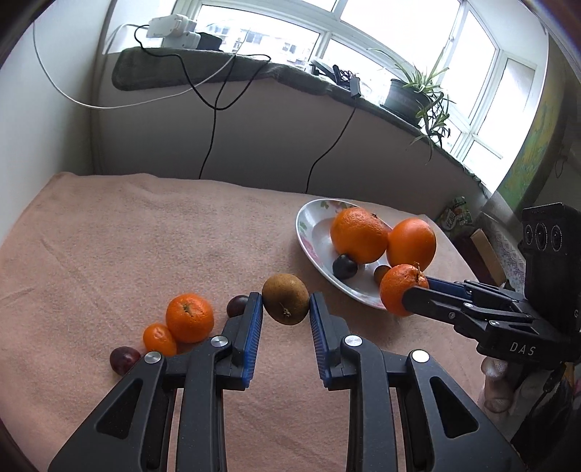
Query: Based on this photo, what's the distance between the brown fruit near <286, 298> and the surface at <143, 200>? [m] Number only.
Result: 0.225
Query: Which is closer: the brown fruit near <286, 298>, the surface at <388, 345>?
Result: brown fruit near <286, 298>
Query: Can you estimate how far the surface at <116, 169> is from the surface at <283, 308>? [m] Number only.
Result: 0.476
Query: How much distance separates the camera from the surface at <143, 200>? [m] Number only.
Result: 0.230
Query: Which is farther away in this picture, the surface at <412, 272> or the surface at <116, 169>?
Result: surface at <116, 169>
Query: Under 0.09 m from the camera, the surface at <358, 297>? Answer yes or no.
Result: no
Query: Estimate the camera's range to the surface at <283, 308>. [m] Number only.
Result: 0.114
